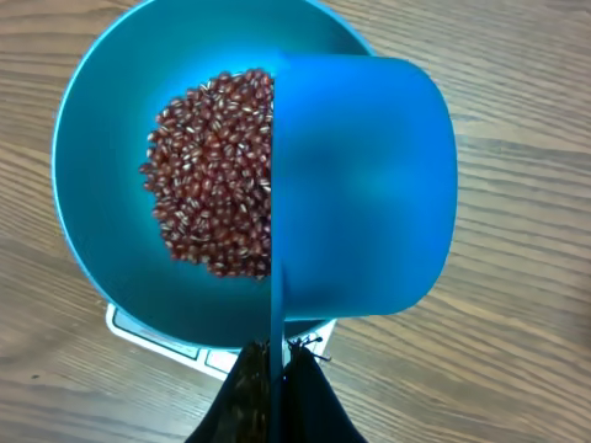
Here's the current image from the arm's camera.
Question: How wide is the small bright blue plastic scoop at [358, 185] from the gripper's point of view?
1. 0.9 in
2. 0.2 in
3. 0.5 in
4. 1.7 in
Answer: 4

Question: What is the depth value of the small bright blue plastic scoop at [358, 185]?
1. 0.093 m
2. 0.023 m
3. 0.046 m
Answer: 1

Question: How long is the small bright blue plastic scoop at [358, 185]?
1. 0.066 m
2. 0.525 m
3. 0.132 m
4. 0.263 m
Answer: 1

